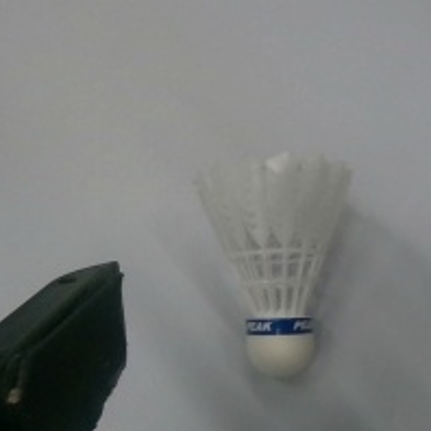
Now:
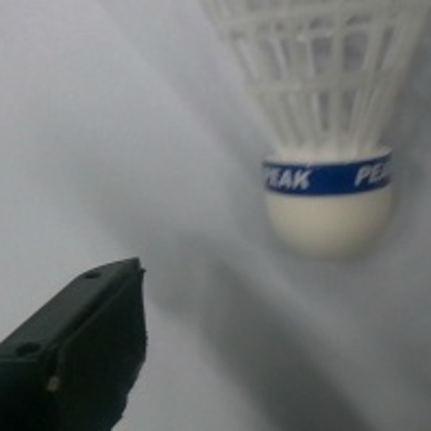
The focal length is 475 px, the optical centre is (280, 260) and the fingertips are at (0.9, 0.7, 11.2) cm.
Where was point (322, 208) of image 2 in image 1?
[277, 341]
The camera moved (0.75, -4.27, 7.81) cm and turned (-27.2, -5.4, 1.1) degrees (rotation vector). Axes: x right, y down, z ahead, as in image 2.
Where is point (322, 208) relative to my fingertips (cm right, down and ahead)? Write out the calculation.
Match in image 1: (277, 341)
Lens distortion: small
With the camera's turn undone = (277, 341) rotated by (27.2, 5.4, -1.1) degrees = (323, 109)
Parallax in y = 109 − 208 = -99 px
Pixels from centre = 109 − 260 = -151 px
Depth = (focal length × move down − pixels from centre × move ahead) / parallax = (475 × (-4.27) − (-151) × 7.81) / (-99) = (-2028.25 − (-1179.31)) / (-99) = -848.94 / (-99) = 8.6 cm
Right of the camera = (x − centre x) × depth / focal length = (322 − 280) × 8.6 / 475 = 0.8 cm
Down from the camera = (y − centre y) × depth / focal length = (208 − 260) × 8.6 / 475 = -0.9 cm
Offset = (right, down, depth) − fingertips = (0.8, -0.9, 8.6) − (0.9, 0.7, 11.2) = (-0.1, -1.6, -2.6) cm
Is that point where the fingertips would close? no
